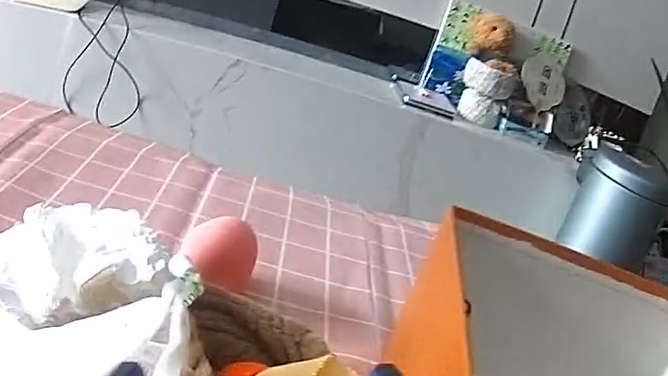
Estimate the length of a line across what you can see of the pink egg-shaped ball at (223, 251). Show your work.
Actual span ≈ 5.3 cm
Edge pixels: (183, 239), (256, 262)
Span in the image = sqrt((256 - 183)^2 + (262 - 239)^2) = 77 px
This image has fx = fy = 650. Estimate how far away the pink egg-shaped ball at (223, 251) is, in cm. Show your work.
Depth = focal length * actual span / span in the image = 650 * 5.3 / 77 = 44.7 cm
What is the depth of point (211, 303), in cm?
37.5
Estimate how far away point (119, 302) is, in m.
0.308
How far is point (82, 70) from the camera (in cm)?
160.6
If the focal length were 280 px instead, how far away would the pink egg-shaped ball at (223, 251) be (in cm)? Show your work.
Depth = focal length * actual span / span in the image = 280 * 5.3 / 77 = 19.3 cm
